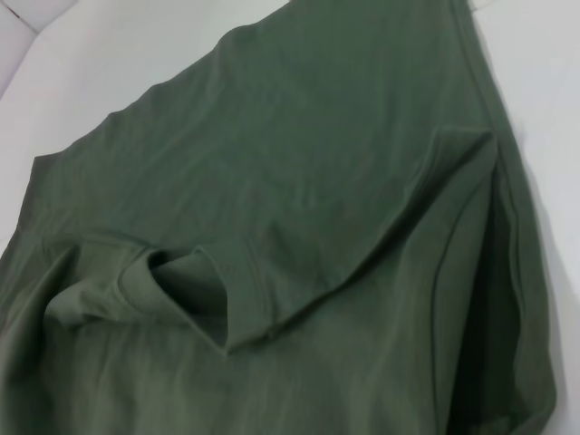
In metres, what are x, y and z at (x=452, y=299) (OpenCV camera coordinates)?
(0.069, 0.035, 0.241)

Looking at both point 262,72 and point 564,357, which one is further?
point 262,72

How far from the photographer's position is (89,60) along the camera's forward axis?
0.817 m

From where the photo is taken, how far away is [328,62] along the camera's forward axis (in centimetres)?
41.4

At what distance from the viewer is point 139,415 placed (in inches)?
12.87

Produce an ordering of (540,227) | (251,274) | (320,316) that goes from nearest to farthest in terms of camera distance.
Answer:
(540,227) < (320,316) < (251,274)

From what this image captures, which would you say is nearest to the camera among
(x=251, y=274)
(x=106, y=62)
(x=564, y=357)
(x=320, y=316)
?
(x=564, y=357)

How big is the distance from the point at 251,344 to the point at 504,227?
14.5 centimetres

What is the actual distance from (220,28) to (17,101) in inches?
21.27

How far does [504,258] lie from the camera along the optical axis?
0.795 feet

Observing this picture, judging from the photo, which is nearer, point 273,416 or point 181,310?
point 273,416

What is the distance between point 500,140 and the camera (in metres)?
0.275

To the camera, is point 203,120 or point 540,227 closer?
point 540,227

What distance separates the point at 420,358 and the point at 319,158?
16.1cm

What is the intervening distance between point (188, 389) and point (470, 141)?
203mm

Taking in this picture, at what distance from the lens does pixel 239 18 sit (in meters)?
0.564

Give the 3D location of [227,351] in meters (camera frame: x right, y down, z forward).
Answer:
(-0.038, 0.074, 0.309)

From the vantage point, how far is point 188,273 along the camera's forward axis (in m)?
0.366

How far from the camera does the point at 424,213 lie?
0.910 ft

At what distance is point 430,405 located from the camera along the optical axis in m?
0.224

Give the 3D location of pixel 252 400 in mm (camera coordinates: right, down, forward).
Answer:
(-22, 91, 279)

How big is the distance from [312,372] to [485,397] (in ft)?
0.267

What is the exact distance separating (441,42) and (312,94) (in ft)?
0.331
